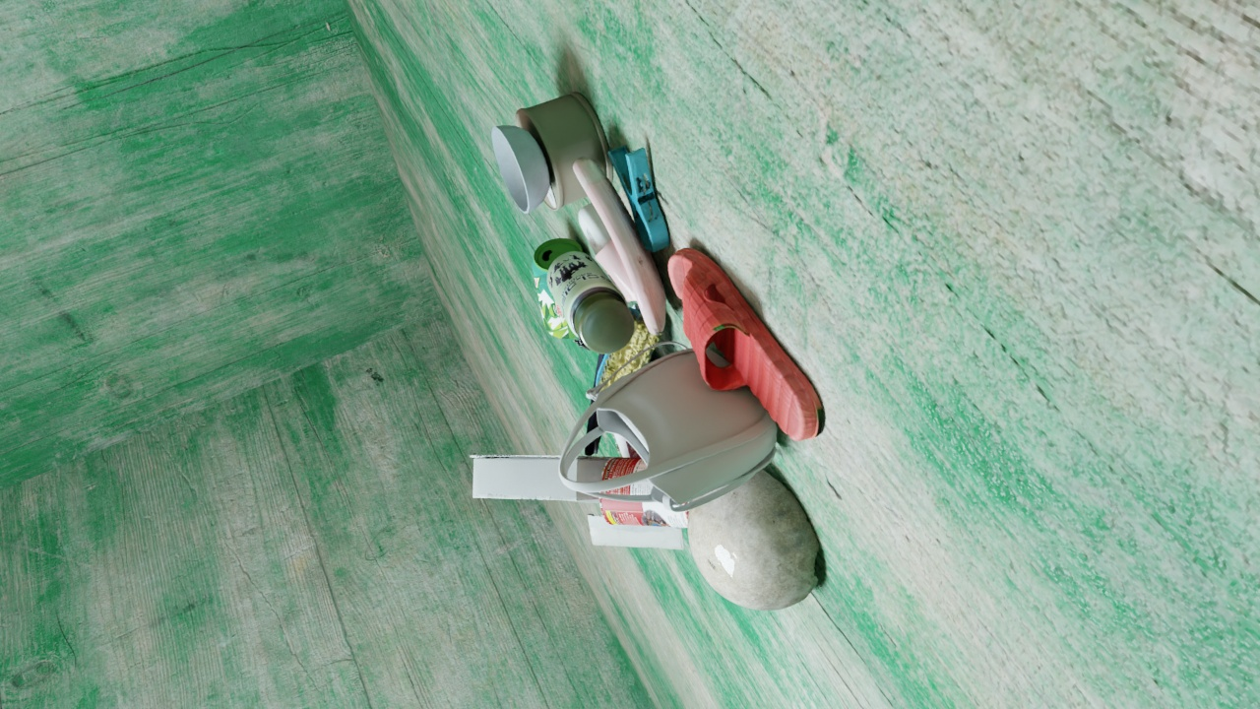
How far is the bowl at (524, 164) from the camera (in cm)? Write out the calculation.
Edge pixels: (500, 125), (533, 210)
Physical span ≈ 10.8 cm
Span in the image = √((533 - 500)² + (210 - 125)²) = 91 px
Focal length ≈ 900 px
Depth = focal length × physical span / span in the image = 900 × 10.8 / 91 = 106.8 cm
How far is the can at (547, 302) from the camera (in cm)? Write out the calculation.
Edge pixels: (562, 238), (552, 336)
Physical span ≈ 15.0 cm
Span in the image = √((562 - 552)² + (336 - 238)²) = 99 px
Depth = focal length × physical span / span in the image = 900 × 15.0 / 99 = 136.4 cm
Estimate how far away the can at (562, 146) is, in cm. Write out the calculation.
Edge pixels: (549, 100), (583, 197)
Physical span ≈ 12.6 cm
Span in the image = √((583 - 549)² + (197 - 100)²) = 103 px
Depth = focal length × physical span / span in the image = 900 × 12.6 / 103 = 110.1 cm
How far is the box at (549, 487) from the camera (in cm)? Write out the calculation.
Edge pixels: (472, 495), (662, 506)
Physical span ≈ 27.3 cm
Span in the image = √((662 - 472)² + (506 - 495)²) = 190 px
Depth = focal length × physical span / span in the image = 900 × 27.3 / 190 = 129.3 cm
